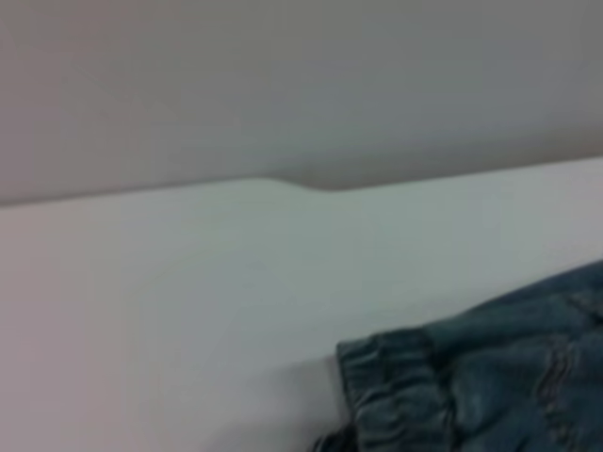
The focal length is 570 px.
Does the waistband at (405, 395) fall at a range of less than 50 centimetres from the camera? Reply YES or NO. YES.
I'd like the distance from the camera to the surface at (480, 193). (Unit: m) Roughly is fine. 0.38 metres.
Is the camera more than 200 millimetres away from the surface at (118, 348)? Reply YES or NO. YES.
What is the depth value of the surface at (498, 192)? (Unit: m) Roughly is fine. 0.38 metres.
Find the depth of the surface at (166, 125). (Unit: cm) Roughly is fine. 34 centimetres.
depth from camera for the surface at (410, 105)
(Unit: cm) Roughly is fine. 37 centimetres.
